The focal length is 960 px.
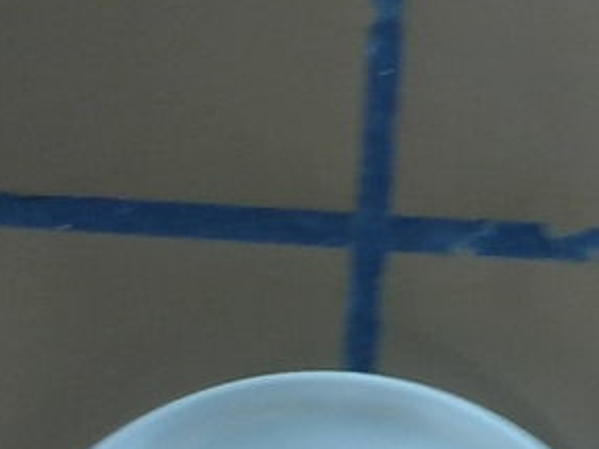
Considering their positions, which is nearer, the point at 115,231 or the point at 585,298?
the point at 585,298

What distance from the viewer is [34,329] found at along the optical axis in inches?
10.99

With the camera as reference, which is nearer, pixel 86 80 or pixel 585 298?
pixel 585 298

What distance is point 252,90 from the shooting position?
0.269m

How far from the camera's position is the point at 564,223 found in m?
0.254

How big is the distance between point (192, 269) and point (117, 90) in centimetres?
5.4

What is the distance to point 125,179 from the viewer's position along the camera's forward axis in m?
0.275

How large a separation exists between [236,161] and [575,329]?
103 millimetres

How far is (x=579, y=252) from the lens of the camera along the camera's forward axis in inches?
9.97

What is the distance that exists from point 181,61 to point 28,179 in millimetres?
54

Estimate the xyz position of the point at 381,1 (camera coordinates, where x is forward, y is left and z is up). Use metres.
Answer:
(0.263, -0.022, 0.062)

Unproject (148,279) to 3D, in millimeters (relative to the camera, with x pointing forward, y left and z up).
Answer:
(274, 41, -15)

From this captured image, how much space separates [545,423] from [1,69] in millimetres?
179

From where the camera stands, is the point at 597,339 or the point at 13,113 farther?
the point at 13,113

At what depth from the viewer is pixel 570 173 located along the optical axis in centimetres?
25.4

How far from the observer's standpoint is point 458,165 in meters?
0.259

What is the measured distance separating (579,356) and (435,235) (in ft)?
0.164

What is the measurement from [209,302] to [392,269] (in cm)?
5.1

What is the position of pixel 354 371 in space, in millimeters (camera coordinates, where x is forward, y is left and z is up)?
(263, -15, -39)

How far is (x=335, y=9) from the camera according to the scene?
0.871 feet

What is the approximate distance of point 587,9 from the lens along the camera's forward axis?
25.3cm
